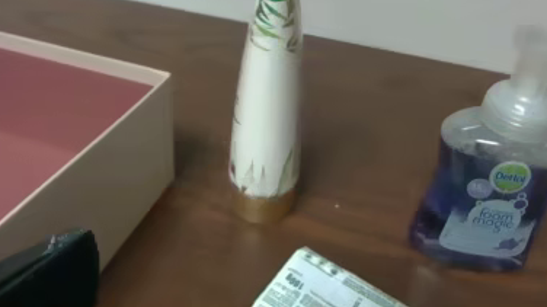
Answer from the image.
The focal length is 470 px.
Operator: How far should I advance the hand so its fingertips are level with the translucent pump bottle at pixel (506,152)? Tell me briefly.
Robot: The translucent pump bottle at pixel (506,152): 15.9 centimetres.
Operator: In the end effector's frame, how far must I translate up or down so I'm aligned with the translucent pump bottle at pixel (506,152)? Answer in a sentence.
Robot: Go 6.7 centimetres down.
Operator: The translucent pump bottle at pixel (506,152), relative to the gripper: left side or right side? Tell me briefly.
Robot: Should be right.
